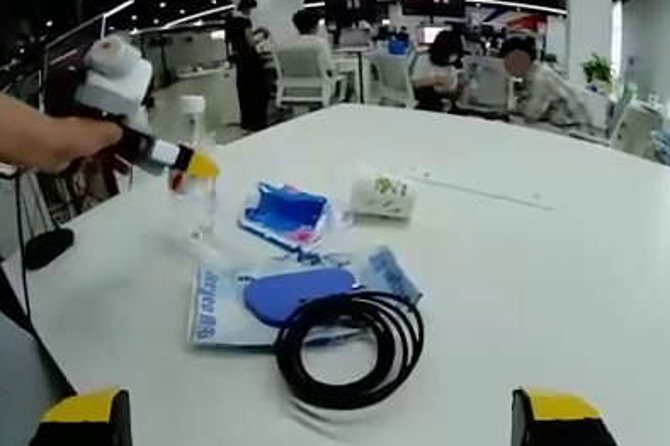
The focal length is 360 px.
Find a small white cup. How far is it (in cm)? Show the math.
Location: (381, 193)
Endpoints: (350, 190), (414, 198)
Span in pixels = √((414 - 350)² + (198 - 190)²) = 64 px
True span ≈ 8.6 cm
Depth = focal length × true span / span in pixels = 360 × 8.6 / 64 = 48.4 cm
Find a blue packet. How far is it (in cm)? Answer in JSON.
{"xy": [286, 211], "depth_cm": 47.6}
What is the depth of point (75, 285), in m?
0.392
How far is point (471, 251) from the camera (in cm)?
41.1
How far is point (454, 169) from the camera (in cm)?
64.8
